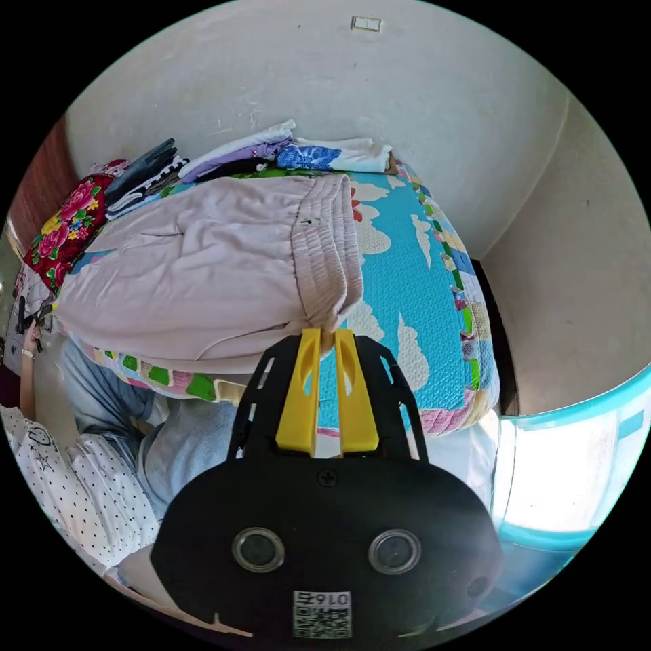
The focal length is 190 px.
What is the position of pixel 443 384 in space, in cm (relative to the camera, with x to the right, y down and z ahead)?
(19.5, 8.7, 28.1)

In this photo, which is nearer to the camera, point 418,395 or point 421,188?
point 418,395

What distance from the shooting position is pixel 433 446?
100.5 cm

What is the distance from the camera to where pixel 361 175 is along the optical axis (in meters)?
0.615

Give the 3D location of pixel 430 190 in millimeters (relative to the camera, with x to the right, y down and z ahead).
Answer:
(708, -968, 986)

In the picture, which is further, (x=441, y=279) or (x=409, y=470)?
(x=441, y=279)

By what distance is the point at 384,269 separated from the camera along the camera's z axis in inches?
14.71

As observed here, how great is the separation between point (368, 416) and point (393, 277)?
0.352 m

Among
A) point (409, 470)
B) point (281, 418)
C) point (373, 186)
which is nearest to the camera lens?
point (409, 470)

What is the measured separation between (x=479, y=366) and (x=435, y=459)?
3.598 feet

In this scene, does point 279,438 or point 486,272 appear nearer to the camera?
point 279,438

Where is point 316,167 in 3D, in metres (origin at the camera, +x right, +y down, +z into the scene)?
(-0.048, -0.696, 0.635)

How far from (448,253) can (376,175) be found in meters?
0.501

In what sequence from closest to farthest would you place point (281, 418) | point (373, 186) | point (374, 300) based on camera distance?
point (281, 418) → point (374, 300) → point (373, 186)

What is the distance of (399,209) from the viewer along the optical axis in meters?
0.486

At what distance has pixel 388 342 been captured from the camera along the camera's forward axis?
30.8cm

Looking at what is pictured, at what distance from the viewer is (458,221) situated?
1.148 meters

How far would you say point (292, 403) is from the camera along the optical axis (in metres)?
0.072

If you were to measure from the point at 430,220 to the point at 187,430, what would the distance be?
0.869m

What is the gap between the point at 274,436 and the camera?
6.1 centimetres

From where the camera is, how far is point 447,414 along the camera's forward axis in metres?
0.306

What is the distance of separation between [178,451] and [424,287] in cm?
67.0

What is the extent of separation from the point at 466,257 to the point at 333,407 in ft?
1.808
